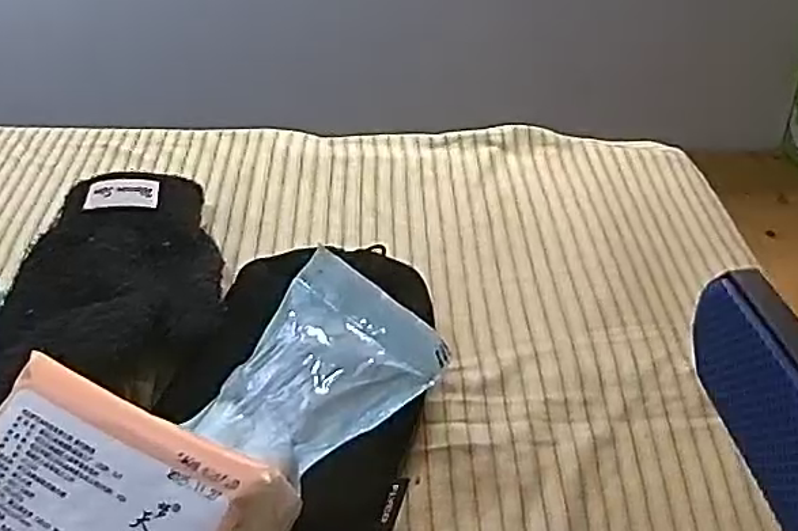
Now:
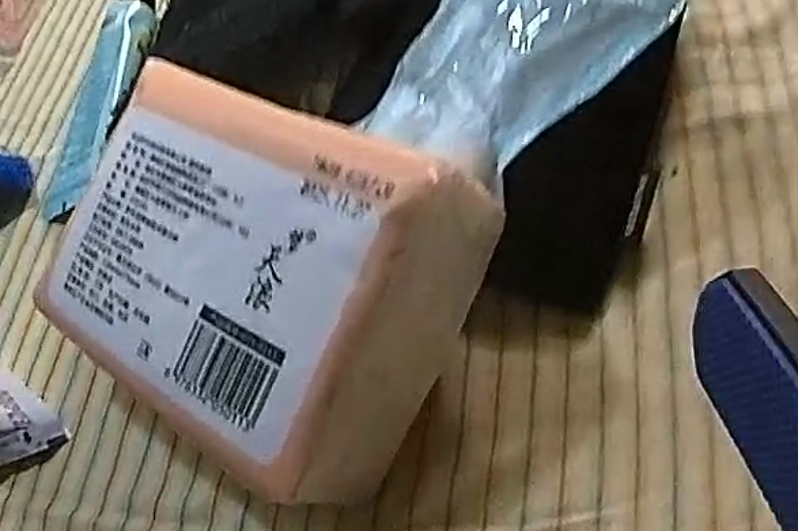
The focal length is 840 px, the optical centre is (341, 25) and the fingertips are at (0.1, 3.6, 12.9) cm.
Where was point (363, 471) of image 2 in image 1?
out of view
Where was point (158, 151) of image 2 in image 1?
[47, 428]
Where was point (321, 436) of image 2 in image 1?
out of view
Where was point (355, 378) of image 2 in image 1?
out of view
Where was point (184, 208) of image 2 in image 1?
[70, 474]
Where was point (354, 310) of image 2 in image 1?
out of view
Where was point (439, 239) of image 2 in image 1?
[262, 519]
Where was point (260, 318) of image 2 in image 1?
out of view
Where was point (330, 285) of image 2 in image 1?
out of view
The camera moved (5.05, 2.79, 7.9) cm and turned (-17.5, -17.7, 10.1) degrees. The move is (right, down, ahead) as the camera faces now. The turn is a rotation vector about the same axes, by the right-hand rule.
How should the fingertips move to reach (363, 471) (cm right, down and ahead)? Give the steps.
In image 1: out of view, so can't triangulate
Depth ≈ 17.1 cm
Right of the camera ≈ 0.5 cm
Down from the camera ≈ 10.1 cm
From the fingertips = (right, down, depth) - fingertips = (0.5, 10.1, 17.1) - (0.1, 3.6, 12.9) = (0.4, 6.5, 4.2) cm
Between the fingers? no
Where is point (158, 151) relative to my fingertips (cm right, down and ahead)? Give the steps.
In image 1: (47, 428)
Lens distortion: too large to triangulate
Depth ≈ 21.1 cm
Right of the camera = (x - centre x) · depth / focal length = (158 - 341) · 21.1 / 840 = -4.6 cm
Down from the camera = (y - centre y) · depth / focal length = (151 - 25) · 21.1 / 840 = 3.2 cm
From the fingertips = (right, down, depth) - fingertips = (-4.6, 3.2, 21.1) - (0.1, 3.6, 12.9) = (-4.7, -0.4, 8.2) cm
Between the fingers? no
